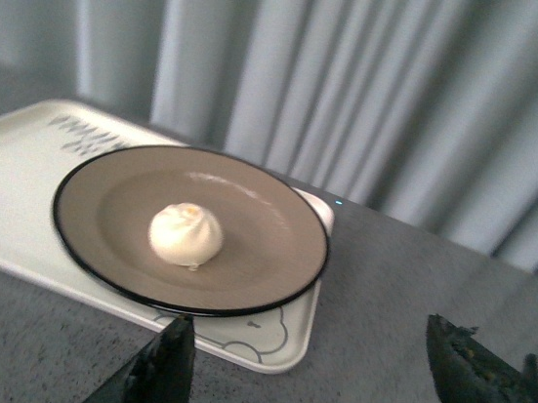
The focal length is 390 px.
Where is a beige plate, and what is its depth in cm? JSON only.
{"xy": [270, 259], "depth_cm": 35.4}
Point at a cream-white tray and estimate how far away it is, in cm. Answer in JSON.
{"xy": [17, 155], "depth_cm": 40.2}
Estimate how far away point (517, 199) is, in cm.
48.3
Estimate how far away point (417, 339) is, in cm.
37.9
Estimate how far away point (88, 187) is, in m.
0.32
